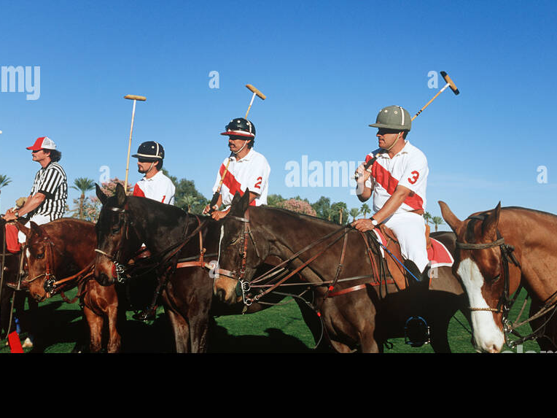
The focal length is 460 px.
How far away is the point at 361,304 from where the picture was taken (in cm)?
398

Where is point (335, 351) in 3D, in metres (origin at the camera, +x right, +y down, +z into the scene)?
(0.54, 1.32, 4.21)

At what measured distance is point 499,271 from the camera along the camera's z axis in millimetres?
2895

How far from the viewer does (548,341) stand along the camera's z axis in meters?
3.37

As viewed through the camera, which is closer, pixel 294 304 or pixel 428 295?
pixel 428 295

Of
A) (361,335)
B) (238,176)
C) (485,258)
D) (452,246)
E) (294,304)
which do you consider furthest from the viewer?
(294,304)

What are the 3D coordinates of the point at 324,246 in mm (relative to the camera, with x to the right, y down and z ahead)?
(419, 343, 4111)

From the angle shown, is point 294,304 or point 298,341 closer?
point 298,341

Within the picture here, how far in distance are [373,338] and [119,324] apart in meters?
3.56

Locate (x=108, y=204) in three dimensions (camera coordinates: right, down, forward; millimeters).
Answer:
(-1625, -42, 4640)

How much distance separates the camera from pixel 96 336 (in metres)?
5.80

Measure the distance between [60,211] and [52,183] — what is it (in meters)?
0.55

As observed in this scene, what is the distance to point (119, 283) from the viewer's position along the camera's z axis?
4.95m

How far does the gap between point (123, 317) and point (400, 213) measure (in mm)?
4158

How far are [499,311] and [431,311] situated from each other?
1464 mm

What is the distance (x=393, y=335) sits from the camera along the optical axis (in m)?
4.12

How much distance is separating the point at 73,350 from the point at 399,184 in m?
5.66

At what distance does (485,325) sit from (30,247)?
5.27 metres

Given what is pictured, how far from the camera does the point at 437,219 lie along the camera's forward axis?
34357 millimetres

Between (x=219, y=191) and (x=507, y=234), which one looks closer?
(x=507, y=234)

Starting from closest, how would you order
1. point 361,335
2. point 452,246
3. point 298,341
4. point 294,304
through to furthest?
point 361,335 < point 452,246 < point 298,341 < point 294,304

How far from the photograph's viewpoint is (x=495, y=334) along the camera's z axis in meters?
2.75

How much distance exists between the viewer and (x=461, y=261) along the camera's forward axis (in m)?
2.97
